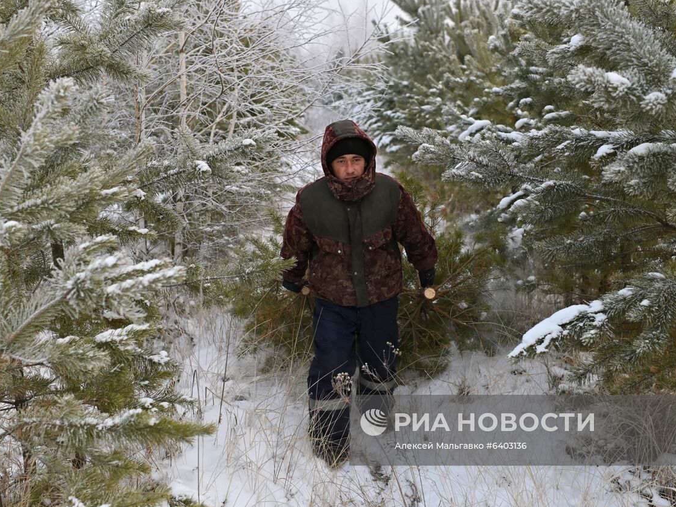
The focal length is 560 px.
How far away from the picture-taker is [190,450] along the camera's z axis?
10.4ft

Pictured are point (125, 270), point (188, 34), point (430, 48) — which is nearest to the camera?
point (125, 270)

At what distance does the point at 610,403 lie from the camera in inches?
117

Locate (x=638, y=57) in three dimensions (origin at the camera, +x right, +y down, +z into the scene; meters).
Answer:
(0.90, -0.59, 1.66)

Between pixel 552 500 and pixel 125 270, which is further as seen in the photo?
pixel 552 500

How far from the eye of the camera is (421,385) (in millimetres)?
3819

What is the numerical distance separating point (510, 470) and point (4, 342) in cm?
234

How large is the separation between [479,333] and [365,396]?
1045 millimetres

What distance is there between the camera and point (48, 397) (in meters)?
2.09

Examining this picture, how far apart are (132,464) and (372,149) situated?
208 centimetres

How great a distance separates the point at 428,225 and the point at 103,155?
2253mm

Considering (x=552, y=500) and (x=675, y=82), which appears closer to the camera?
(x=675, y=82)

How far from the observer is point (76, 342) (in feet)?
5.35

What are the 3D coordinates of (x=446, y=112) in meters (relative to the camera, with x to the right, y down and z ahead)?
(1.06, -1.38, 5.42)

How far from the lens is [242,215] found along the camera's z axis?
546 centimetres

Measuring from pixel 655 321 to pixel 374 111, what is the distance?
343 inches

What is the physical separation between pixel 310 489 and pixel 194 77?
3757 millimetres

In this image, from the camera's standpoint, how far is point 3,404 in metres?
2.58

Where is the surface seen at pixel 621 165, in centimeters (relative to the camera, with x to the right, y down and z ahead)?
(90, -28, 174)

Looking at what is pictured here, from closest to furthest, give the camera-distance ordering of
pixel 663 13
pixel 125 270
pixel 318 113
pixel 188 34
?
pixel 125 270, pixel 663 13, pixel 188 34, pixel 318 113

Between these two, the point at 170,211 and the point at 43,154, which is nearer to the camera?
the point at 43,154

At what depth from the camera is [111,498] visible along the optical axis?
5.46 ft

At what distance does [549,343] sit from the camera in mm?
2040
